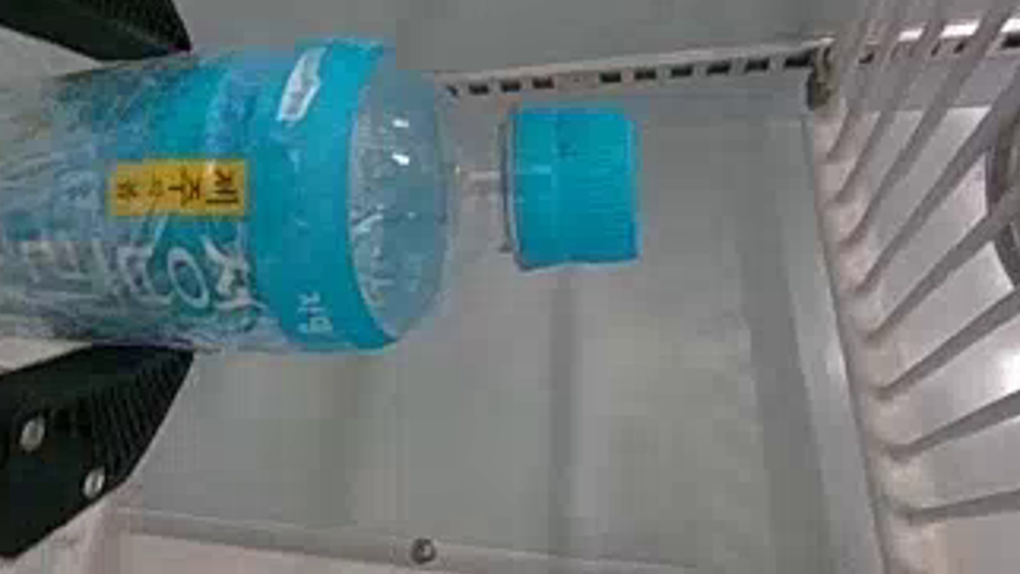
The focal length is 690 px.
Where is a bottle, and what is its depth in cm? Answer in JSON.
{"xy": [220, 201], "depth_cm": 11.6}
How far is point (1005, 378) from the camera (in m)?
0.22
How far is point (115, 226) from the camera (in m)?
0.12
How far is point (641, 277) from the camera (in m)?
0.28
